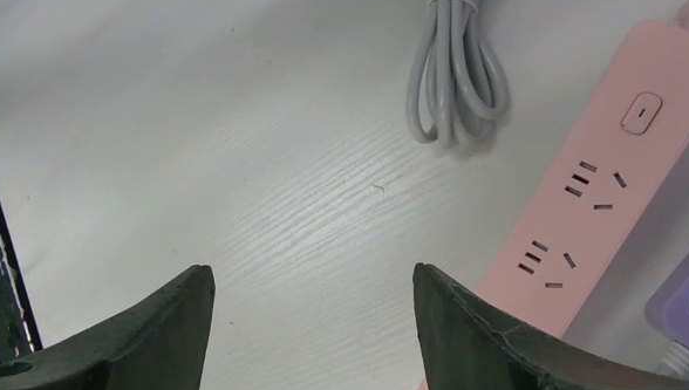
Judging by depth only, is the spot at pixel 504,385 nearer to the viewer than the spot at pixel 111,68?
yes
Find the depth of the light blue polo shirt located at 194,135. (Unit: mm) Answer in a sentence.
I'd need a view that shows the light blue polo shirt, and this one doesn't.
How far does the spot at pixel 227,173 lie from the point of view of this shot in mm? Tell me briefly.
The depth is 361 mm.
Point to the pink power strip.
600,203
